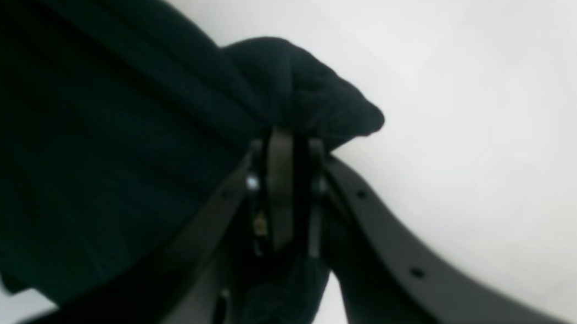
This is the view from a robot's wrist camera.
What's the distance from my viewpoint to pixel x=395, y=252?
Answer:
6.2 cm.
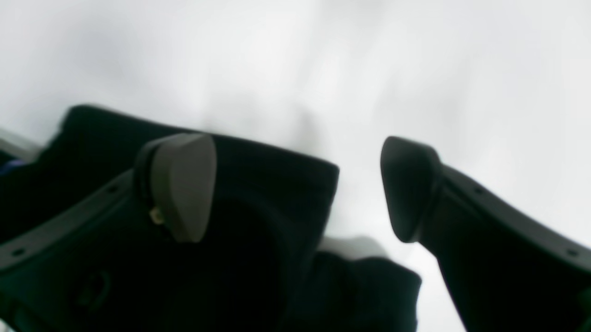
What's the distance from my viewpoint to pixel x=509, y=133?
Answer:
19.9 cm.
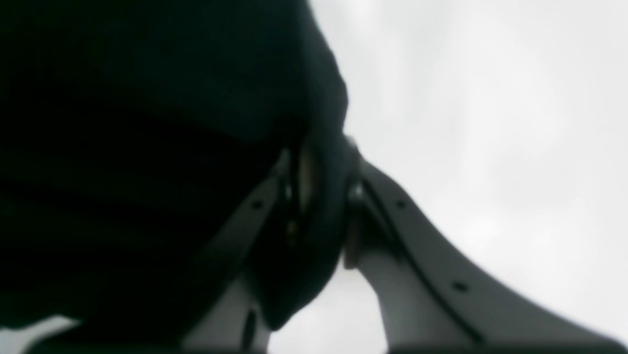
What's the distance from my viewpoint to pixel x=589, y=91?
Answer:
19.0 cm.
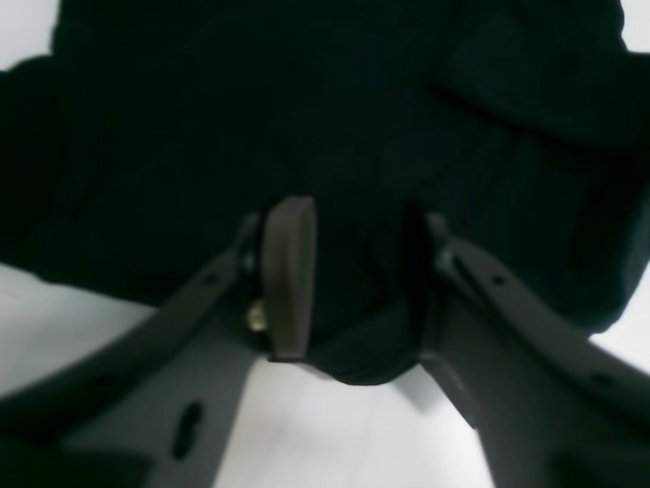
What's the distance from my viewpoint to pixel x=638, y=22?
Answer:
27.1 cm.
